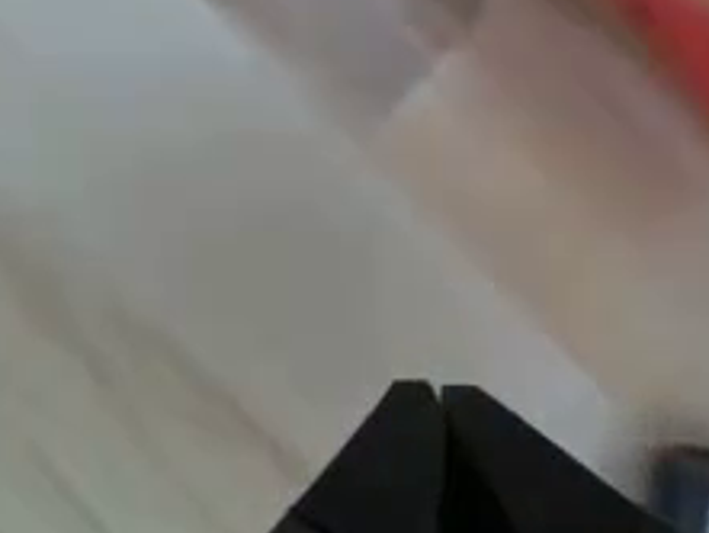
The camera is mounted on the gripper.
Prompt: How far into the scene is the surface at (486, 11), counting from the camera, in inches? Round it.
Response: 6

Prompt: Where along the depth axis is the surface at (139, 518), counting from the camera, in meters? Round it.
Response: 0.18

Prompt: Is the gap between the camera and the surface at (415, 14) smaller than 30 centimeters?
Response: yes

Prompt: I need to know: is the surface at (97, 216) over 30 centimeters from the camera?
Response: no

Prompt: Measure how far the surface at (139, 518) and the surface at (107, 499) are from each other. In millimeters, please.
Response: 6

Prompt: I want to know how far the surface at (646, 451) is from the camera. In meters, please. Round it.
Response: 0.18

